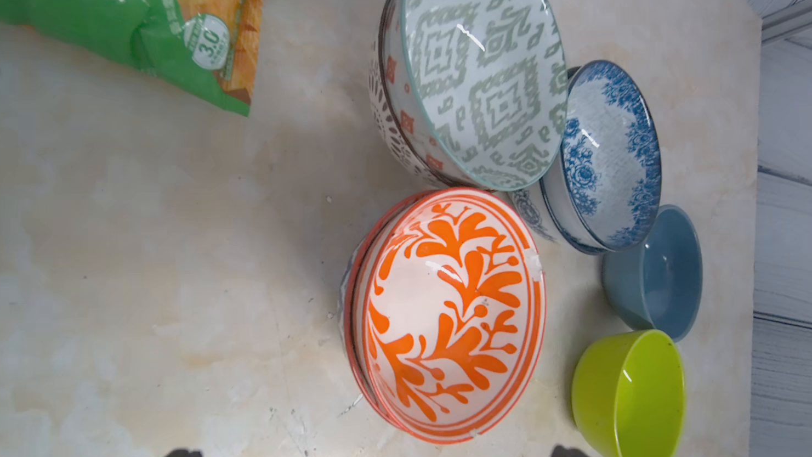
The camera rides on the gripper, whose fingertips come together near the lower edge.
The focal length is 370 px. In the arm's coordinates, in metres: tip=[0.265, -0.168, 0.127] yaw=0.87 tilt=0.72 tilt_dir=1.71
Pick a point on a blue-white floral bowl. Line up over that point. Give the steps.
Blue-white floral bowl: at (601, 193)
Where the gripper would land: (251, 357)
Offset right in the picture ≈ 0.243 m
Offset up in the picture ≈ 0.095 m
Picture right, in the arm's axes = (cos(yaw), sin(yaw)) = (cos(0.87), sin(0.87)) = (0.645, 0.764)
Picture up, in the arm's axes = (-sin(yaw), cos(yaw)) = (-0.764, 0.645)
Move = offset right * picture right + offset up * picture up = 0.243 * (0.645, 0.764) + 0.095 * (-0.764, 0.645) = (0.084, 0.247) m
Goal = tip + move = (0.265, -0.168) + (0.084, 0.247) = (0.349, 0.079) m
Distance to move = sqrt(0.084^2 + 0.247^2) = 0.261 m
Lined up before the move (within 0.02 m)? 0.261 >= 0.02, so no
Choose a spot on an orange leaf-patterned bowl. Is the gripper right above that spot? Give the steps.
Orange leaf-patterned bowl: at (452, 325)
Where the gripper would land: (251, 357)
Offset right in the picture ≈ 0.106 m
Offset up in the picture ≈ 0.012 m
Picture right, in the arm's axes = (cos(yaw), sin(yaw)) = (cos(0.87), sin(0.87)) = (0.645, 0.764)
Picture up, in the arm's axes = (-sin(yaw), cos(yaw)) = (-0.764, 0.645)
Move = offset right * picture right + offset up * picture up = 0.106 * (0.645, 0.764) + 0.012 * (-0.764, 0.645) = (0.059, 0.089) m
Goal = tip + move = (0.265, -0.168) + (0.059, 0.089) = (0.324, -0.079) m
Distance to move = sqrt(0.059^2 + 0.089^2) = 0.107 m
Lined up (within 0.02 m)? 0.107 >= 0.02, so no
